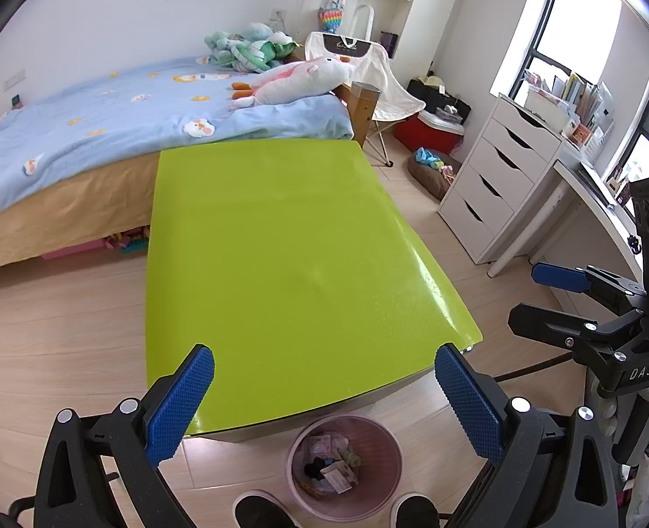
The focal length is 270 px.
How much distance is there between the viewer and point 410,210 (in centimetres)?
121.8

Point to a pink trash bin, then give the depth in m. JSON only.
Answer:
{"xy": [344, 466], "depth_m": 0.467}

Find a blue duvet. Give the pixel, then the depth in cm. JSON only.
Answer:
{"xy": [125, 113], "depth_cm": 60.0}

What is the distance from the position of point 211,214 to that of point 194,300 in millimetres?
163

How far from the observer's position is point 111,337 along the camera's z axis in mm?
578

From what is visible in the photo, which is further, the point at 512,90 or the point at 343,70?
the point at 512,90

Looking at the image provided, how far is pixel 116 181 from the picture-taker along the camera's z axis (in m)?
0.515

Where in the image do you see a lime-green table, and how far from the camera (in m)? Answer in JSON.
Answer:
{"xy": [287, 258], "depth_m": 0.386}

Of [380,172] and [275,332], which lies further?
[380,172]

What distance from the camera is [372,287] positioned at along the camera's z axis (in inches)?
15.16

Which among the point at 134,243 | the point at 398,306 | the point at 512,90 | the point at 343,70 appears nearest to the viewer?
the point at 398,306

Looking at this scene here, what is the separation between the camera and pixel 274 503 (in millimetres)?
409

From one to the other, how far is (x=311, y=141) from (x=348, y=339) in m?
0.511

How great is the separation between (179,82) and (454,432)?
1629 mm

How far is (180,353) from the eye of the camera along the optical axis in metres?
0.268

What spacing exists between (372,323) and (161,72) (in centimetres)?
153.2

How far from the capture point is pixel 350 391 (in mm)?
282

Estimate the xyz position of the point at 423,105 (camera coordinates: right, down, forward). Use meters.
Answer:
(0.520, -0.839, 1.179)

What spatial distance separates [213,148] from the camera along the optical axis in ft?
1.771

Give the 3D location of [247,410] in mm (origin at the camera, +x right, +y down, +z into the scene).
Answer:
(-81, 153, 246)
